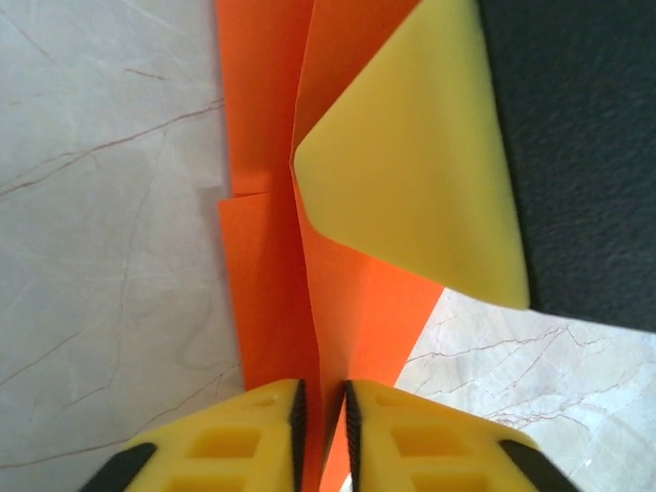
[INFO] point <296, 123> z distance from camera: 8.9 cm
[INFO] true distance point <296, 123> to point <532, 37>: 5.8 cm
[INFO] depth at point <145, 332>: 7.9 cm
